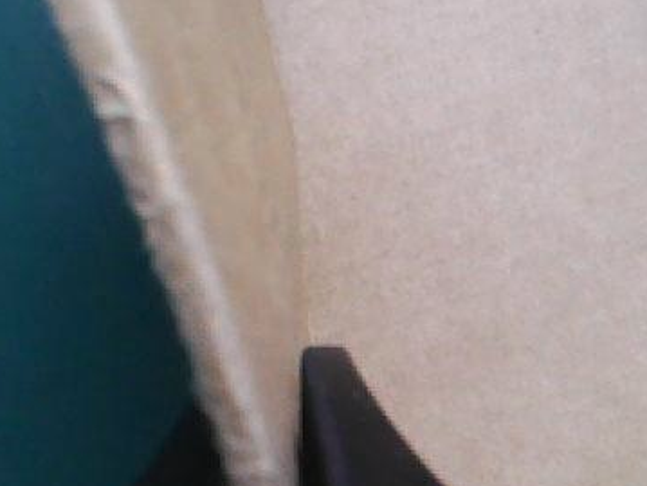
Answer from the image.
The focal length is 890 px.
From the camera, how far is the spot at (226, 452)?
Roughly 86 mm.

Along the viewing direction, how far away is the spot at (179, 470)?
About 87 mm.

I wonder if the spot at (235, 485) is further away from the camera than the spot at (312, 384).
no

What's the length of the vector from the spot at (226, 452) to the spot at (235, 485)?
4 mm

